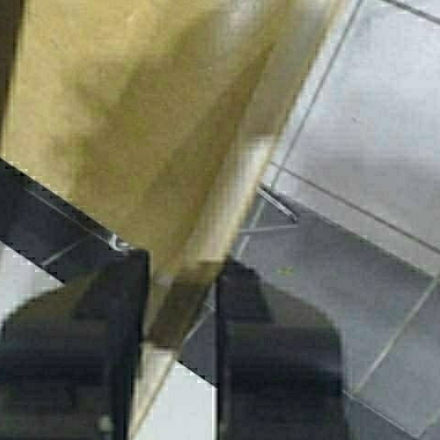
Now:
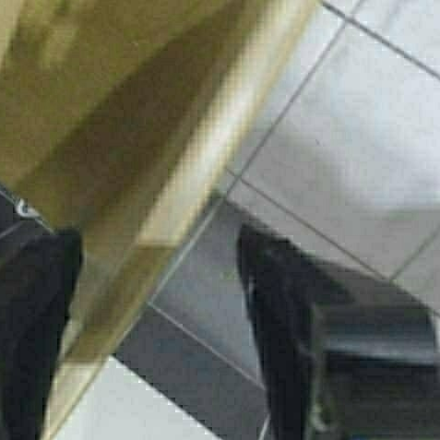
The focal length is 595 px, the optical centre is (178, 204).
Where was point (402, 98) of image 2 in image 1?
out of view
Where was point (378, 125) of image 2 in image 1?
out of view
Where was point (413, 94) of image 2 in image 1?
out of view
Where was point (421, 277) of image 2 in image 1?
out of view
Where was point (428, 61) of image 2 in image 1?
out of view
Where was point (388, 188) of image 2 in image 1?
out of view
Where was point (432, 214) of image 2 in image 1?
out of view
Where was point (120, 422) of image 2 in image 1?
out of view
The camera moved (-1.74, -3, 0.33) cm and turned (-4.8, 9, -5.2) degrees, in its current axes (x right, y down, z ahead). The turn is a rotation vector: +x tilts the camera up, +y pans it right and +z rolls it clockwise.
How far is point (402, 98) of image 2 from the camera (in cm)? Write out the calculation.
Same point in image 1: out of view, so can't triangulate
Depth by eye ≈ 79.0 cm
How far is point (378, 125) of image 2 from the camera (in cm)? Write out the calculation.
Same point in image 1: out of view, so can't triangulate
Depth by eye ≈ 81.2 cm
